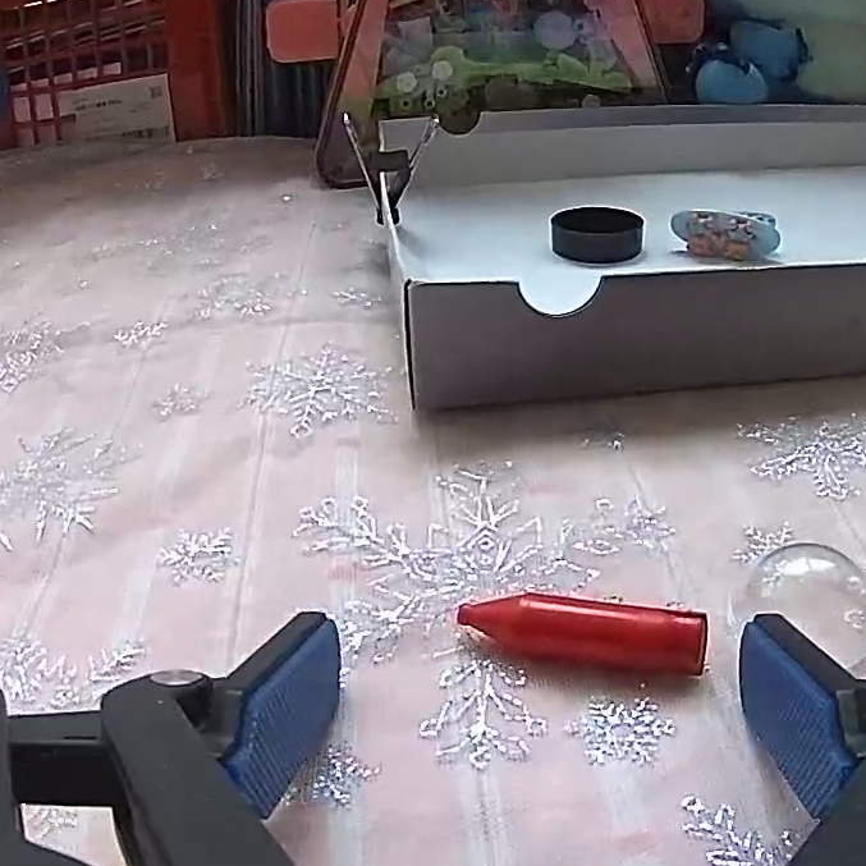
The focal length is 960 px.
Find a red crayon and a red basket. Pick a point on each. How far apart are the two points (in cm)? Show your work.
Red crayon: at (582, 632), depth: about 16.7 cm
Red basket: at (68, 44), depth: about 47.5 cm
Offset across the image: about 37.6 cm
Depth offset = 47.5 - 16.7 = 30.8 cm
Total distance = sqrt(offset across the image^2 + depth offset^2) = sqrt(37.6^2 + 30.8^2) = 48.6 cm
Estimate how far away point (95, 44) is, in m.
0.48
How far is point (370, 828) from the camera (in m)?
0.14
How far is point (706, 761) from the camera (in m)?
0.15
